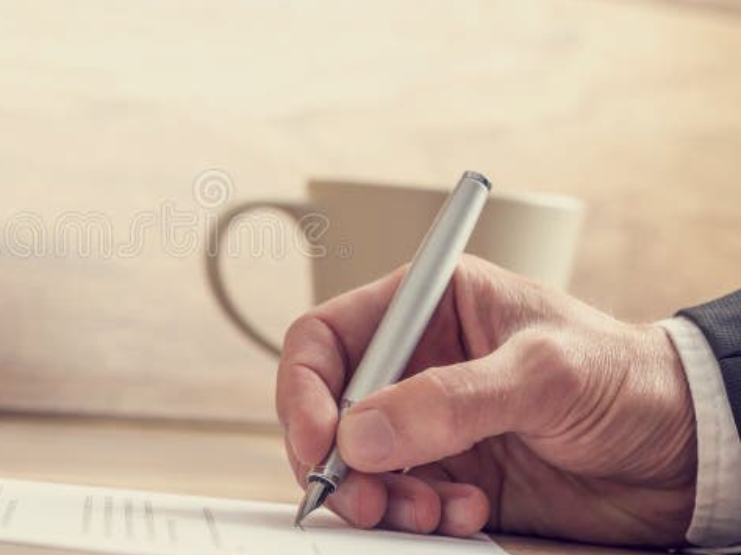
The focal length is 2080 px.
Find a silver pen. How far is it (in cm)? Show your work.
Pixel: (404, 319)
Opposite edges: (297, 526), (479, 172)
Size in the image = √((479 - 297)² + (526 - 172)²) = 398 px
Real size ≈ 11.8 cm
Depth = focal length · real size / size in the image = 2080 · 11.8 / 398 = 61.7 cm
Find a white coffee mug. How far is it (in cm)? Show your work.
Pixel: (394, 235)
Opposite edges: (207, 250), (582, 219)
Size in the image = √((582 - 207)² + (250 - 219)²) = 376 px
Real size ≈ 14.0 cm
Depth = focal length · real size / size in the image = 2080 · 14.0 / 376 = 77.4 cm
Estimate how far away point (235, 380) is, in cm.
89.6
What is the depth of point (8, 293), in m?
0.854
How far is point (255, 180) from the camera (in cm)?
89.6
